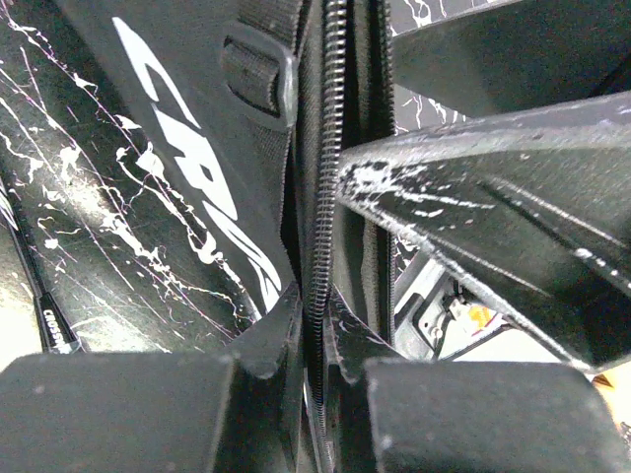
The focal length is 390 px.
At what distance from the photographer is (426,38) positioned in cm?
14.1

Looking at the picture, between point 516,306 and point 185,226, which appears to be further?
point 185,226

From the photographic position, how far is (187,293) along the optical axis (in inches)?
11.51

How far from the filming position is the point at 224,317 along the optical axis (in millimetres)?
312

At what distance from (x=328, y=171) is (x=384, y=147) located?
1.5 centimetres

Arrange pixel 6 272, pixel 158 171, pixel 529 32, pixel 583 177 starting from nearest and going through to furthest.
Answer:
pixel 583 177, pixel 529 32, pixel 6 272, pixel 158 171

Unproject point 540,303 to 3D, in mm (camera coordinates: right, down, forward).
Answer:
(57, 16, 98)

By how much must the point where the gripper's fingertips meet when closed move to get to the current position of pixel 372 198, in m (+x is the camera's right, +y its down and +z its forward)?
(0.016, -0.030, -0.053)

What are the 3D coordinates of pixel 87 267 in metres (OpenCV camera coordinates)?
(-0.152, 0.018, 0.252)

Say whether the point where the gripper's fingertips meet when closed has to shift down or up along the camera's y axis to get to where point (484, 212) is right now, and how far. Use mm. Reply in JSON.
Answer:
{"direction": "up", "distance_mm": 26}

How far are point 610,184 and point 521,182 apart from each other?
0.054 feet

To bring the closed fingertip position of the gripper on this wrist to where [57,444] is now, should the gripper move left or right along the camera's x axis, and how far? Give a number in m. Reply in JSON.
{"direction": "left", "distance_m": 0.018}

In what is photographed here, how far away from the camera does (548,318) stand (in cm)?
9.7

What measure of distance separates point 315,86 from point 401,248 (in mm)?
351

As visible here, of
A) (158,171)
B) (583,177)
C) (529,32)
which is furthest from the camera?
(158,171)

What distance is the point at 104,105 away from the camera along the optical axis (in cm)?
24.6

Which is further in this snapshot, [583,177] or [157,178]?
[157,178]

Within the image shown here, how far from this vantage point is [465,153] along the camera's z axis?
81 millimetres

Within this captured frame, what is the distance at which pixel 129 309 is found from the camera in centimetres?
27.0

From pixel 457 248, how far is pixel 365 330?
1.24 inches

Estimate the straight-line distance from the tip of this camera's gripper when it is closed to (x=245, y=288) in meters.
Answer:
0.18

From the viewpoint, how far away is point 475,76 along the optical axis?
0.481 ft

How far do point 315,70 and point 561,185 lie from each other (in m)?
0.06

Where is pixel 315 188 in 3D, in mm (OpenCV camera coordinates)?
(-1, -13, 100)

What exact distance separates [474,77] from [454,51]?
1.3 cm

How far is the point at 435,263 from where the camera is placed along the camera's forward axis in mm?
459

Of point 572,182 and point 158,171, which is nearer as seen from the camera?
point 572,182
